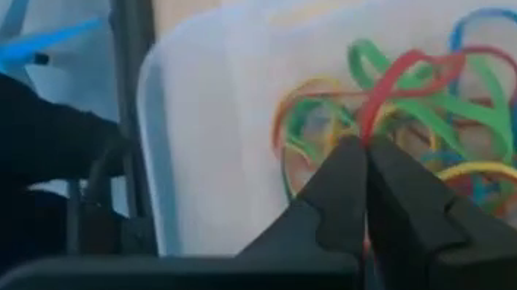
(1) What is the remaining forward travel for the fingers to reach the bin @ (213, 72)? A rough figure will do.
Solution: Close to 14 cm.
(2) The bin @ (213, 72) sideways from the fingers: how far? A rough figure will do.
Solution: Maybe 6 cm to the left.
